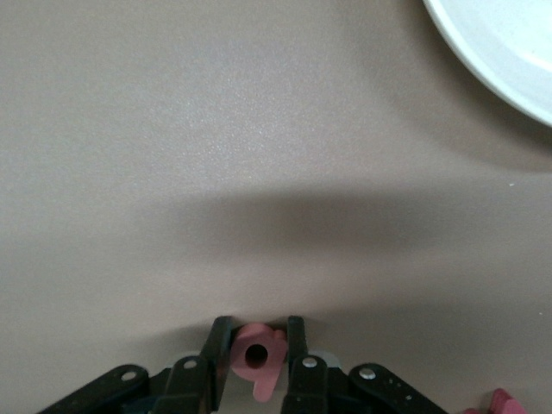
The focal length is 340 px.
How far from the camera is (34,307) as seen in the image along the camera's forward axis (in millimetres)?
159

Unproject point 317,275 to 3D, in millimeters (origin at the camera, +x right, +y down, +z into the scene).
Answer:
(18, 30, 154)

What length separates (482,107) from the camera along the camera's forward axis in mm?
143

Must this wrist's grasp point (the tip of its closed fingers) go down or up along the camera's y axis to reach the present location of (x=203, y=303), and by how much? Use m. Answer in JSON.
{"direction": "up", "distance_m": 0.019}

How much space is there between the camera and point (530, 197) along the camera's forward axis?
0.147m

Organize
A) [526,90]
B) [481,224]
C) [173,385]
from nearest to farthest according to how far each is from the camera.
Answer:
[173,385]
[526,90]
[481,224]

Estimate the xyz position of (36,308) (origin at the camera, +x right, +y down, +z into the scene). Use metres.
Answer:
(-0.116, 0.047, 0.159)

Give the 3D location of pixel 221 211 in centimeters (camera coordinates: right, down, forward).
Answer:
(-2.6, 0.0, 15.1)

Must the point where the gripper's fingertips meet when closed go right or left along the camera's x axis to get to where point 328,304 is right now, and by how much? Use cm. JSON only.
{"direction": "right", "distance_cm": 3.3}

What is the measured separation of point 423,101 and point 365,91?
0.085ft

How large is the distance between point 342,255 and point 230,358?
6.9 cm

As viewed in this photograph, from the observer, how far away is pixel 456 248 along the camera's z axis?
151 millimetres

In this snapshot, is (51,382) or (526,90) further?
(51,382)

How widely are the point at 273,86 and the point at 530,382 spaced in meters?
0.181

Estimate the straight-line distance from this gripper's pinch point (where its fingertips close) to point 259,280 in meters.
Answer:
0.031

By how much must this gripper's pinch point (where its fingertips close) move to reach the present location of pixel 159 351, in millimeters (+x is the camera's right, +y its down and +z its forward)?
(-47, 5, -5)

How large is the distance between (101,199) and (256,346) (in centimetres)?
9.8

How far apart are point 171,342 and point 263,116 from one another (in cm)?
11.4

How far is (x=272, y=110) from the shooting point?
5.75 inches

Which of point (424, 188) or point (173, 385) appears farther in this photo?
point (424, 188)

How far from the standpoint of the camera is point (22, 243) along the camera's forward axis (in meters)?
0.156

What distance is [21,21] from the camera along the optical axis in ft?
0.475

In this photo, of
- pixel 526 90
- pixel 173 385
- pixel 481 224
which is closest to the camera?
pixel 173 385

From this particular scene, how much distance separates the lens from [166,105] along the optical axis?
0.147m

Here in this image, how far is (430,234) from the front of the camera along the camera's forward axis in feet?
0.493

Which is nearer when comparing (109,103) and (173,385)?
(173,385)
